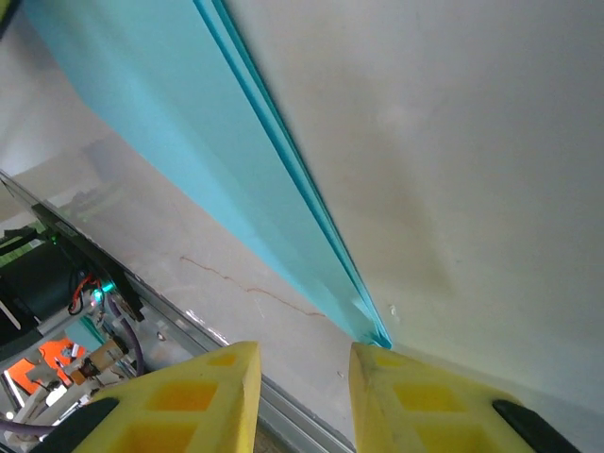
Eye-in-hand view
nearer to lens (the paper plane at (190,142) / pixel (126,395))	pixel (126,395)
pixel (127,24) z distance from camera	0.088 m
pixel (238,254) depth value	0.122 m
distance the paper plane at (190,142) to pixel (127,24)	0.031 m
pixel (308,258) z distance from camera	0.094 m
